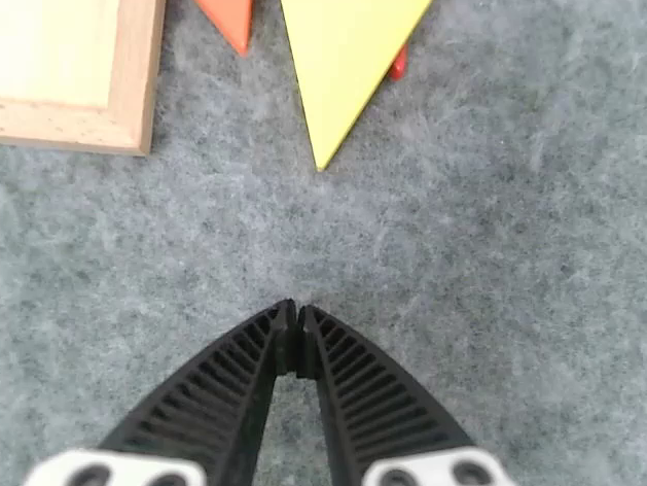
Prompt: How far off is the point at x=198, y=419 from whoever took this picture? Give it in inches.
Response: 3.3 inches from the camera.

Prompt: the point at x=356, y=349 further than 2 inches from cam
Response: Yes.

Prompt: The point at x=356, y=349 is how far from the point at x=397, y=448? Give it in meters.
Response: Somewhere around 0.030 meters.

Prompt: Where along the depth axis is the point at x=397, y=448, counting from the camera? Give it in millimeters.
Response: Approximately 81 millimeters.

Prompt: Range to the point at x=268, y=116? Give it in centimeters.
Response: It's about 14.3 centimeters away.

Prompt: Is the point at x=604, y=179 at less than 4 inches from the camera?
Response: No.

